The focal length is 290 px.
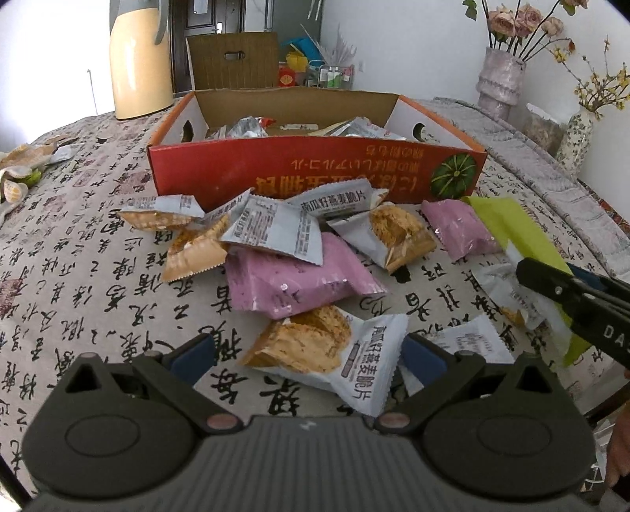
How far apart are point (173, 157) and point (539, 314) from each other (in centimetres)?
29.7

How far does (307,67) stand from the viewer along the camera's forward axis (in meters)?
2.03

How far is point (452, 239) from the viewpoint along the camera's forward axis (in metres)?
0.24

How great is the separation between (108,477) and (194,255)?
0.16 metres

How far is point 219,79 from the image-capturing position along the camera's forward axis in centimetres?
100.7

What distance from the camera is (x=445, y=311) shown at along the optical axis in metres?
0.19

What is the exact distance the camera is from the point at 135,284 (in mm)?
188

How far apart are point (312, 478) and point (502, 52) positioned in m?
0.90

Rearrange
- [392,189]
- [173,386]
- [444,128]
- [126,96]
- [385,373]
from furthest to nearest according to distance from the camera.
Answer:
[126,96]
[444,128]
[392,189]
[385,373]
[173,386]

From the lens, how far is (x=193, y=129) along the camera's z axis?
1.079ft

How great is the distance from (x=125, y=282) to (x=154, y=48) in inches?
21.12

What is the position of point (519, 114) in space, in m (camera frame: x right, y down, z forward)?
(0.609, -0.432, 0.612)

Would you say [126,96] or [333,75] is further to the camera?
[333,75]

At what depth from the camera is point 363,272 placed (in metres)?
0.18

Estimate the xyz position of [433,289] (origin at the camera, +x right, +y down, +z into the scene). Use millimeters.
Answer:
(93, 20, 207)

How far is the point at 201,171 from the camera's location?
22.1 centimetres

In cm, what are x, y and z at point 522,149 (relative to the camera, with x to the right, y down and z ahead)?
(49.1, -26.3, 50.9)

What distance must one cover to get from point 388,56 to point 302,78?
104.7cm

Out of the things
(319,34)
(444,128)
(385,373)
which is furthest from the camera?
(319,34)

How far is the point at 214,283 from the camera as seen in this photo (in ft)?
0.64

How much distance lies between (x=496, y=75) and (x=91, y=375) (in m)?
0.91

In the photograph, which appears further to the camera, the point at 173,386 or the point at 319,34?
the point at 319,34

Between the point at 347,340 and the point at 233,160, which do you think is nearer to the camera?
the point at 347,340
